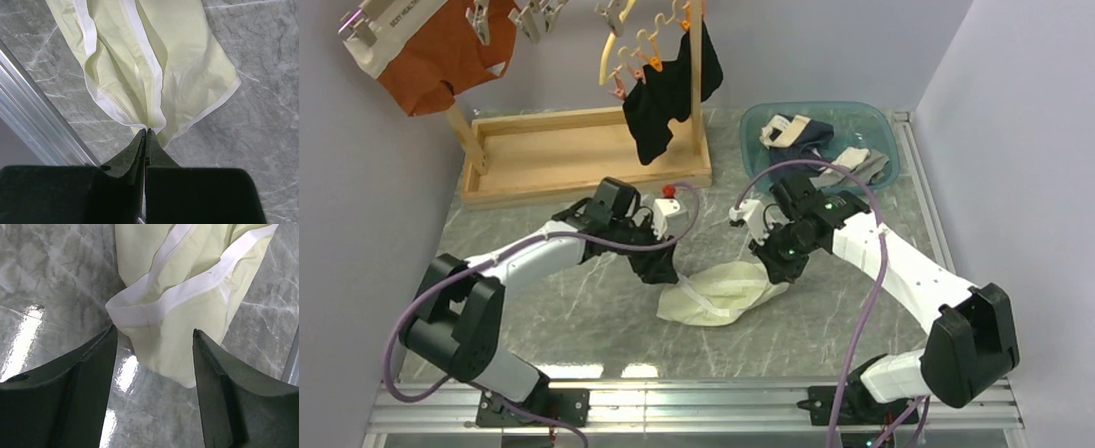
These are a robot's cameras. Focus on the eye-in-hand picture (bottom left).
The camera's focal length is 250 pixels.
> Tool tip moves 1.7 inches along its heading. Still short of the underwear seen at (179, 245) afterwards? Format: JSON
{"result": true}
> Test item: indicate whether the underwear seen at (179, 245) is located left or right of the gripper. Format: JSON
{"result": "right"}
